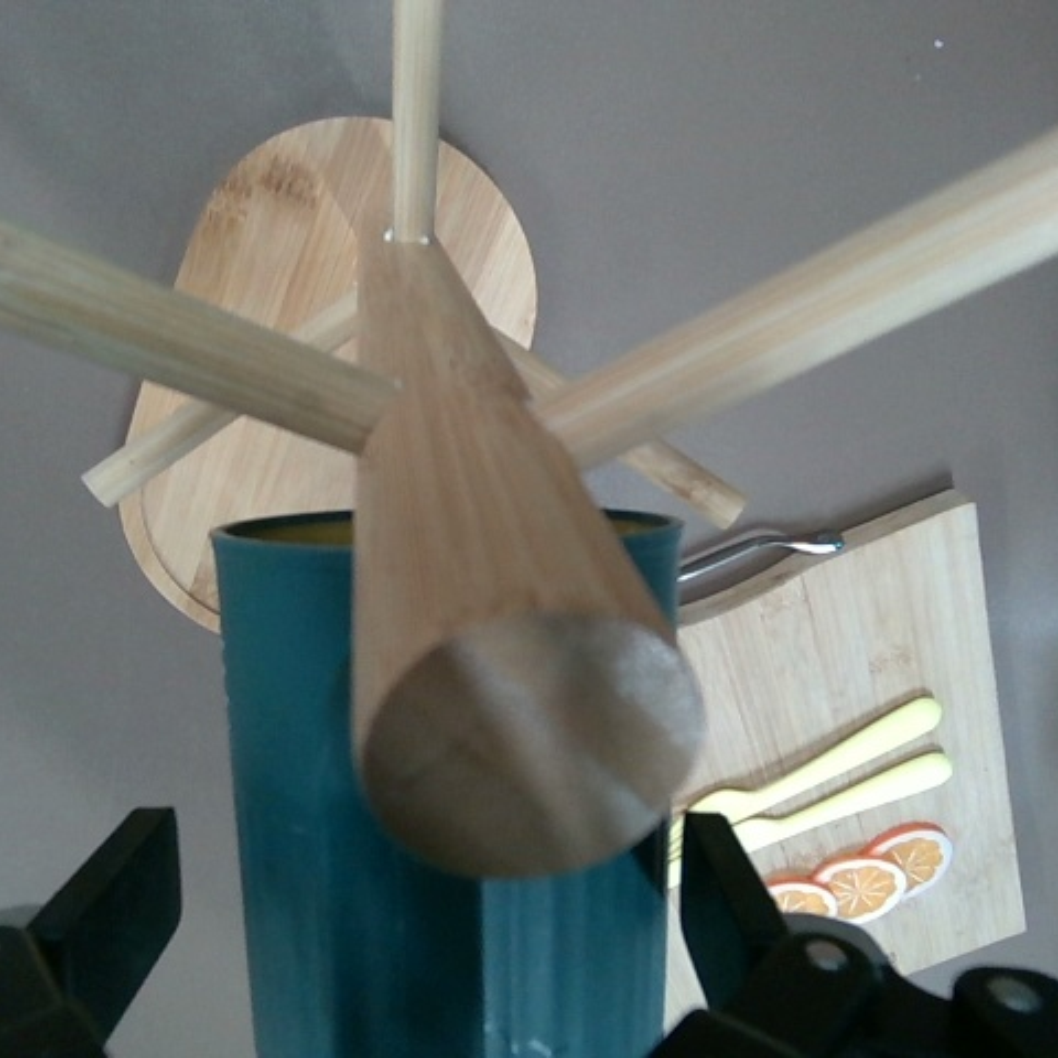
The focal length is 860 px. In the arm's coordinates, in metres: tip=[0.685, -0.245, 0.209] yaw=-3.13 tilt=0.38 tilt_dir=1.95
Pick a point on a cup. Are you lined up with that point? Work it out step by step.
Cup: at (433, 951)
Where the gripper would land: (383, 471)
Offset right in the picture ≈ -0.003 m
Offset up in the picture ≈ 0.038 m (measured parallel to the ground, though from here the point appears below the landing spot)
Picture right, in the arm's axes = (cos(yaw), sin(yaw)) = (cos(-3.13), sin(-3.13)) = (-1.000, -0.012)
Picture up, in the arm's axes = (-sin(yaw), cos(yaw)) = (0.012, -1.000)
Move = offset right * picture right + offset up * picture up = -0.003 * (-1.000, -0.012) + 0.038 * (0.012, -1.000) = (0.003, -0.038) m
Target = tip + move = (0.685, -0.245) + (0.003, -0.038) = (0.688, -0.283) m
Length of the move = sqrt(0.003^2 + (-0.038)^2) = 0.038 m
Lined up (within 0.02 m)? 0.038 >= 0.02, so no
